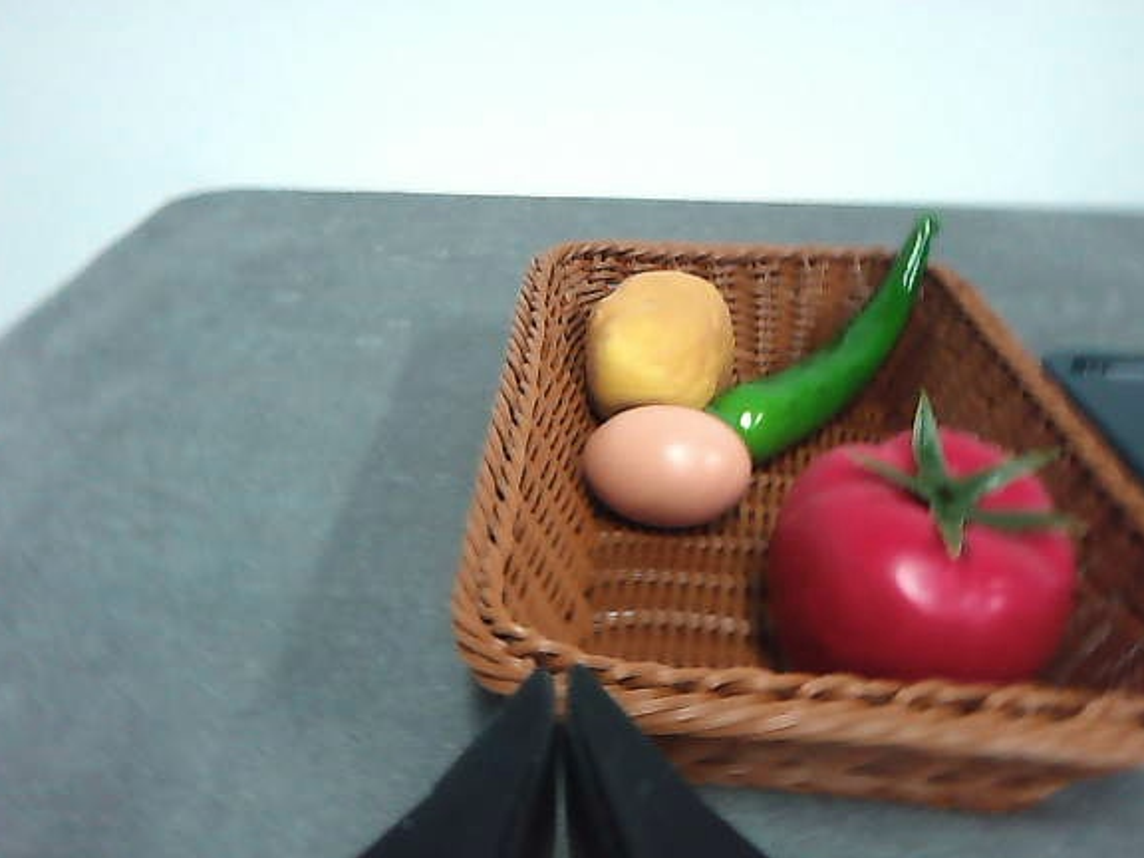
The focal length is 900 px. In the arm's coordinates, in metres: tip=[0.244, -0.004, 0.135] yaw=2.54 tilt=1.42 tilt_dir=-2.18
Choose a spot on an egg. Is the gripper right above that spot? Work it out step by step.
Egg: pixel (666, 465)
Going straight down, the gripper lands: below the image
Offset right in the image ≈ 0.039 m
Offset up in the image ≈ 0.178 m
Image right, in the arm's axes = (cos(yaw), sin(yaw)) = (cos(2.54), sin(2.54)) = (-0.824, 0.566)
Image up, in the arm's axes = (-sin(yaw), cos(yaw)) = (-0.566, -0.824)
Move = offset right × image right + offset up × image up = 0.039 × (-0.824, 0.566) + 0.178 × (-0.566, -0.824) = (-0.133, -0.125) m
New position = tip + move = (0.244, -0.004) + (-0.133, -0.125) = (0.111, -0.129) m
Length of the move = √((-0.133)² + (-0.125)²) = 0.183 m
Lined up (within 0.02 m)? 0.183 ≥ 0.02, so no
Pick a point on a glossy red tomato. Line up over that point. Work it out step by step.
Glossy red tomato: pixel (918, 571)
Going straight down, the gripper lands: below the image
Offset right in the image ≈ 0.089 m
Offset up in the image ≈ 0.089 m
Image right, in the arm's axes = (cos(yaw), sin(yaw)) = (cos(2.54), sin(2.54)) = (-0.824, 0.566)
Image up, in the arm's axes = (-sin(yaw), cos(yaw)) = (-0.566, -0.824)
Move = offset right × image right + offset up × image up = 0.089 × (-0.824, 0.566) + 0.089 × (-0.566, -0.824) = (-0.124, -0.023) m
New position = tip + move = (0.244, -0.004) + (-0.124, -0.023) = (0.120, -0.027) m
Length of the move = √((-0.124)² + (-0.023)²) = 0.126 m
Lined up to begin with (within 0.02 m)? 0.126 ≥ 0.02, so no
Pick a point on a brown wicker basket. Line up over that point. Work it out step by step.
Brown wicker basket: pixel (567, 578)
Going straight down, the gripper lands: below the image
Offset right in the image ≈ 0.005 m
Offset up in the image ≈ 0.141 m
Image right, in the arm's axes = (cos(yaw), sin(yaw)) = (cos(2.54), sin(2.54)) = (-0.824, 0.566)
Image up, in the arm's axes = (-sin(yaw), cos(yaw)) = (-0.566, -0.824)
Move = offset right × image right + offset up × image up = 0.005 × (-0.824, 0.566) + 0.141 × (-0.566, -0.824) = (-0.084, -0.113) m
New position = tip + move = (0.244, -0.004) + (-0.084, -0.113) = (0.160, -0.117) m
Length of the move = √((-0.084)² + (-0.113)²) = 0.141 m
Lined up to begin with (within 0.02 m)? 0.141 ≥ 0.02, so no
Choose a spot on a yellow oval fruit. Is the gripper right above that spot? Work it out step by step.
Yellow oval fruit: pixel (658, 342)
Going straight down, the gripper lands: below the image
Offset right in the image ≈ 0.040 m
Offset up in the image ≈ 0.236 m
Image right, in the arm's axes = (cos(yaw), sin(yaw)) = (cos(2.54), sin(2.54)) = (-0.824, 0.566)
Image up, in the arm's axes = (-sin(yaw), cos(yaw)) = (-0.566, -0.824)
Move = offset right × image right + offset up × image up = 0.040 × (-0.824, 0.566) + 0.236 × (-0.566, -0.824) = (-0.167, -0.172) m
New position = tip + move = (0.244, -0.004) + (-0.167, -0.172) = (0.077, -0.176) m
Length of the move = √((-0.167)² + (-0.172)²) = 0.240 m
Lined up (within 0.02 m)? 0.240 ≥ 0.02, so no
